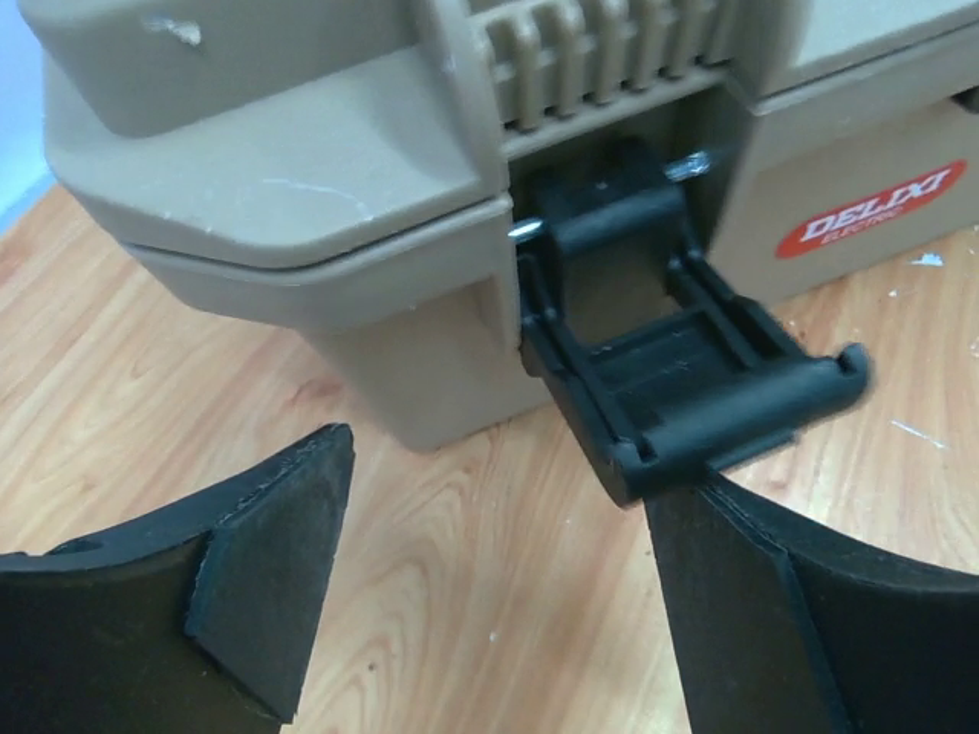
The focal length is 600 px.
how far do the fingers have to go forward to get to the red label at x=872, y=208
approximately 4.4 in

How far must I translate sideways so my jaws align with the black latch at x=689, y=369?
right: 1.6 in

Give the lateral move that would center the gripper on the red label at x=872, y=208.
right: 5.5 in

